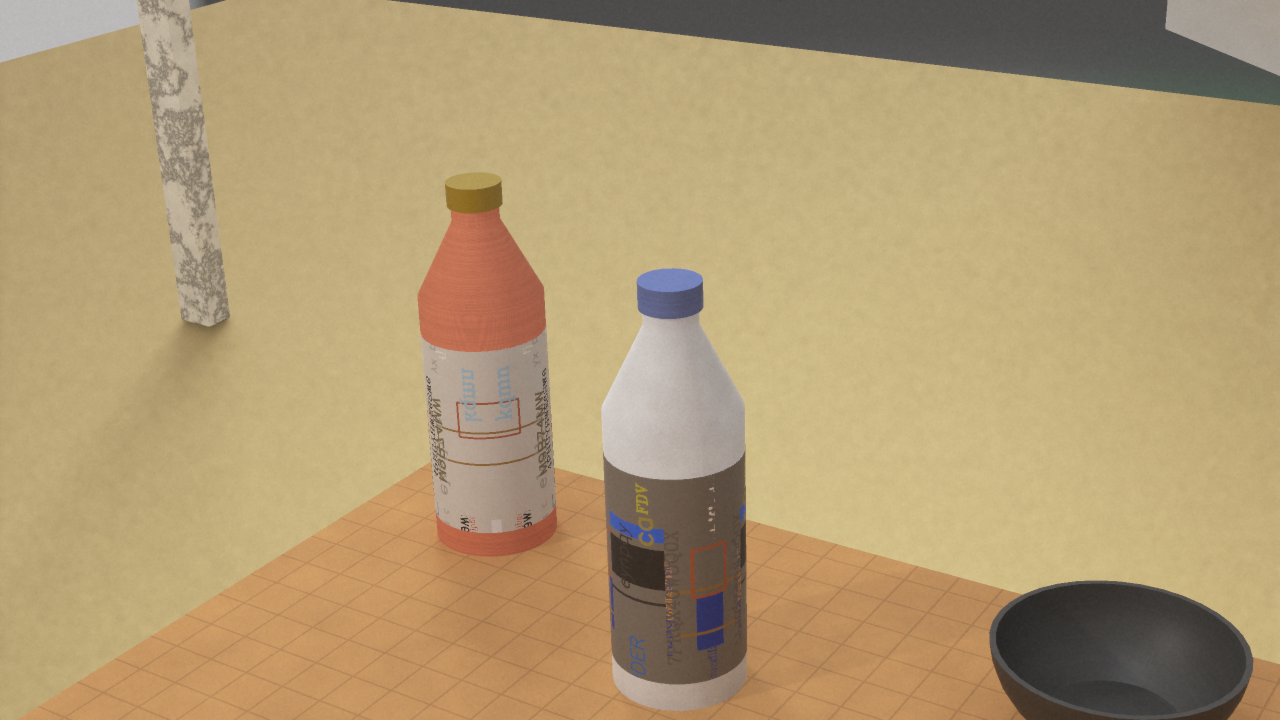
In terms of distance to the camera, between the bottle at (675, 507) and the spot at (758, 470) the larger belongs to the spot at (758, 470).
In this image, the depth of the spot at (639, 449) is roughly 32.2 inches.
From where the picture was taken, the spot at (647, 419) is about 32.0 inches away.
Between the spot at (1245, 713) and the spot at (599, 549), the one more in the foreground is the spot at (1245, 713).
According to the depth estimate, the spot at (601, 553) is 39.8 inches from the camera.
